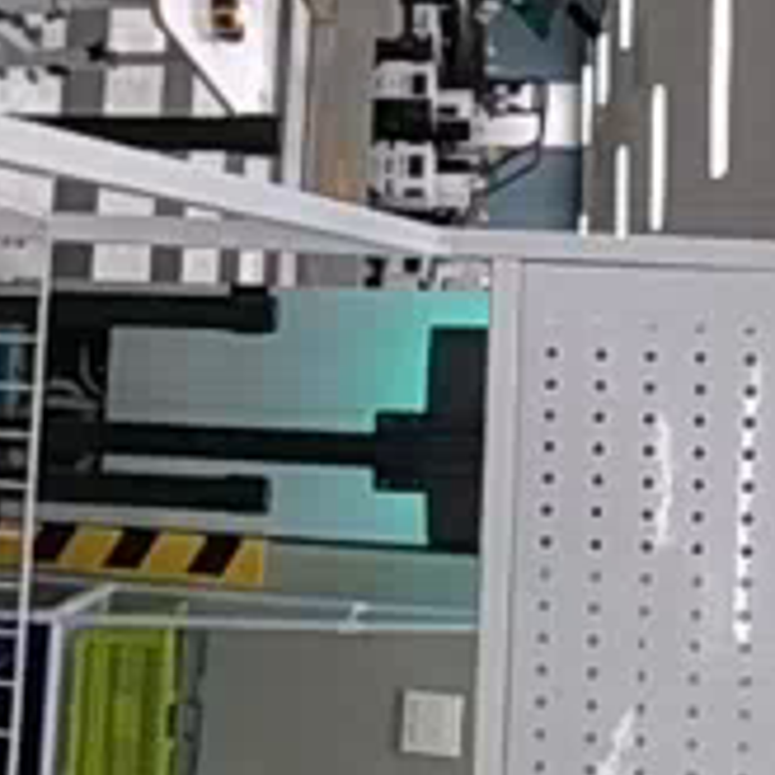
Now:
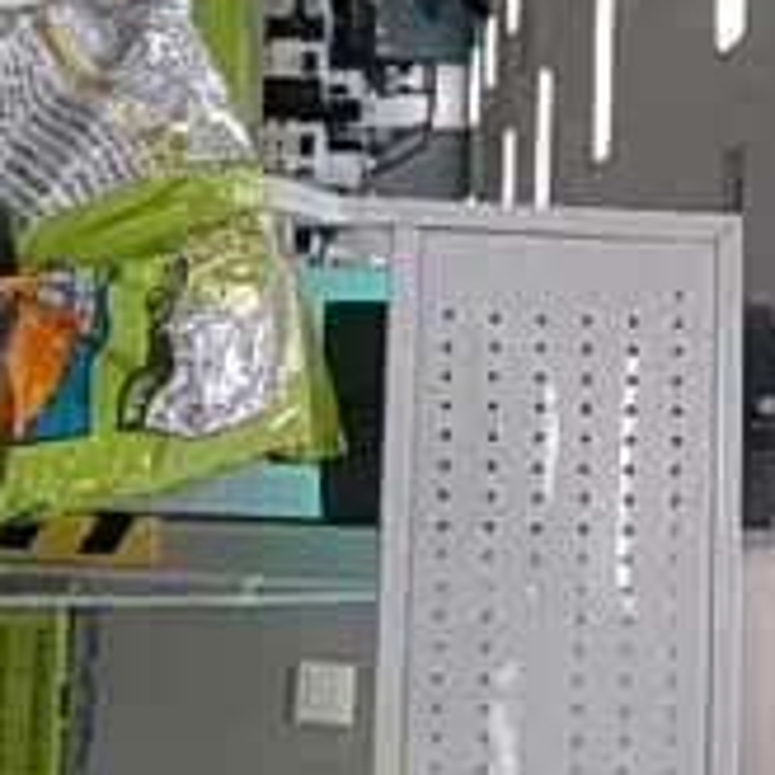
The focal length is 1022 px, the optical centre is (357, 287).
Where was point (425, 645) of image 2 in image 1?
[527, 699]
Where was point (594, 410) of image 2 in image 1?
[707, 454]
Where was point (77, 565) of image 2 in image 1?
[186, 586]
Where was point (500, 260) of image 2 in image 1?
[608, 294]
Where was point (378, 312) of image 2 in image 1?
[480, 346]
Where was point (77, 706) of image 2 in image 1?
[185, 727]
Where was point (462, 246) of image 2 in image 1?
[567, 280]
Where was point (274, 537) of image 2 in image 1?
[380, 563]
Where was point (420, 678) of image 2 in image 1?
[522, 733]
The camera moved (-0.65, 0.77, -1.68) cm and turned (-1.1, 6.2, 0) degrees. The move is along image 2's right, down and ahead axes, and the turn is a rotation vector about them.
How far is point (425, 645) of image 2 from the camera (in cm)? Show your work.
Match in image 1: (527, 699)
Lens distortion: small
Without the rotation = (527, 699) rotated by (1.1, -6.2, 0) degrees = (414, 672)
Parallax in y = 672 - 645 = 27 px
Pixels from centre = 672 - 287 = 385 px
Depth = (focal length * move down - pixels from centre * move ahead) / parallax = (1022 * 0.77 - 385 * (-1.68)) / 27 = (786.94 - (-646.8)) / 27 = 1433.74 / 27 = 53.1 cm
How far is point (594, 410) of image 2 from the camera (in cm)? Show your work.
Match in image 1: (707, 454)
Lens distortion: small
Without the rotation = (707, 454) rotated by (1.1, -6.2, 0) degrees = (587, 429)
Parallax in y = 429 - 410 = 19 px
Pixels from centre = 429 - 287 = 142 px
Depth = (focal length * move down - pixels from centre * move ahead) / parallax = (1022 * 0.77 - 142 * (-1.68)) / 19 = (786.94 - (-238.56)) / 19 = 1025.5 / 19 = 54.0 cm
